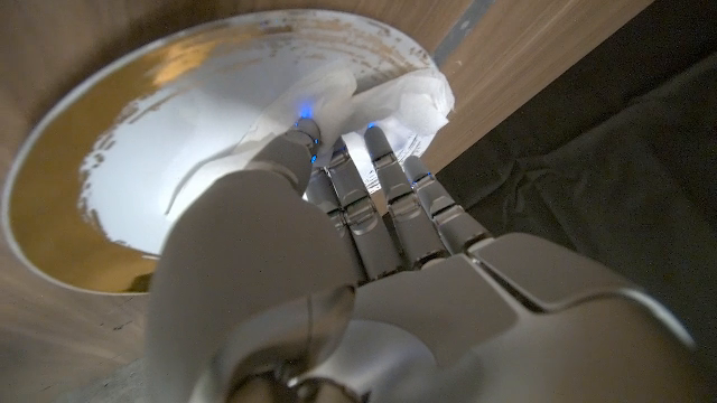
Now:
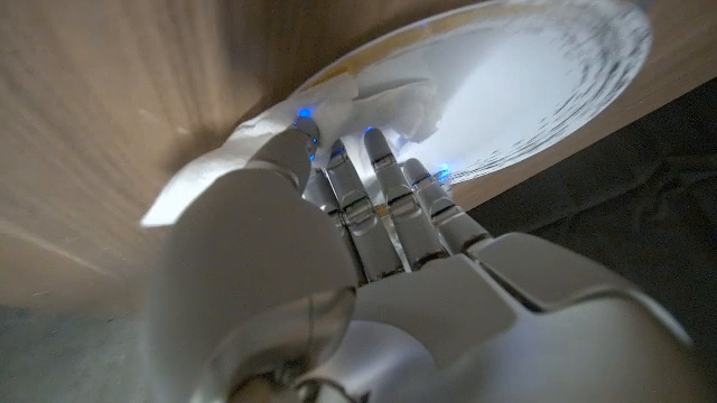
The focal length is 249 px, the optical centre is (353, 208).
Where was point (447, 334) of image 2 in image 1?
on the gripper
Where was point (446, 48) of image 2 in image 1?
[256, 73]
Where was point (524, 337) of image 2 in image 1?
moved
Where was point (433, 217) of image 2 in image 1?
on the gripper
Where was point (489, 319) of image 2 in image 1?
on the gripper
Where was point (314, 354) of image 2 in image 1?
on the gripper
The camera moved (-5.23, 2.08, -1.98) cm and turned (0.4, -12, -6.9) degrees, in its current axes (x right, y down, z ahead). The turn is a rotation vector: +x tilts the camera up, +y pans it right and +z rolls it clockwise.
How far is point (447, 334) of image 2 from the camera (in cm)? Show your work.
Same point in image 1: it moves with the camera, so can't triangulate
Depth by eye ≈ 5.2 cm
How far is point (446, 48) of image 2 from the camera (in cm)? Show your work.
Same point in image 1: (256, 73)
Lens distortion: small, but non-square pixels can throw off triangulation
Depth by eye ≈ 11.3 cm
